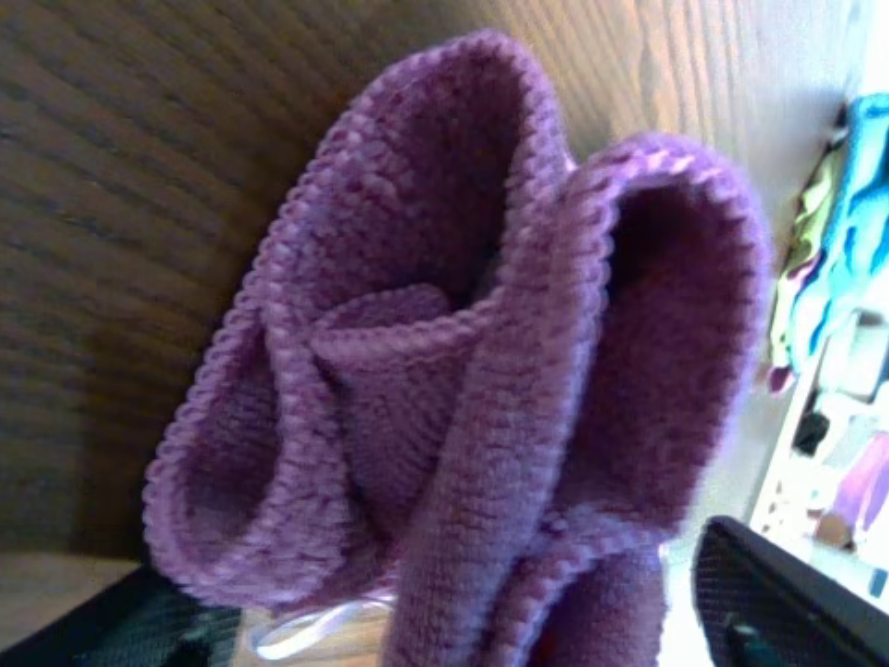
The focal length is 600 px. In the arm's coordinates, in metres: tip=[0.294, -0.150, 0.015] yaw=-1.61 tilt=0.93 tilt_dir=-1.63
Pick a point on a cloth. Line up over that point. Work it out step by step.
Cloth: at (408, 410)
Spot straight below the gripper: (451, 547)
Error right in the image ~ -0.008 m
Error up in the image ~ 0.031 m
Image right, in the arm's axes = (cos(yaw), sin(yaw)) = (cos(-1.61), sin(-1.61)) = (-0.039, -0.999)
Image up, in the arm's axes = (-sin(yaw), cos(yaw)) = (0.999, -0.039)
Move = error right * image right + error up * image up = -0.008 * (-0.039, -0.999) + 0.031 * (0.999, -0.039) = (0.031, 0.007) m
Target = tip + move = (0.294, -0.150) + (0.031, 0.007) = (0.325, -0.143) m
Length of the move = sqrt(0.031**2 + 0.007**2) = 0.032 m
Lined up before the move (within 0.02 m)? 0.032 >= 0.02, so no
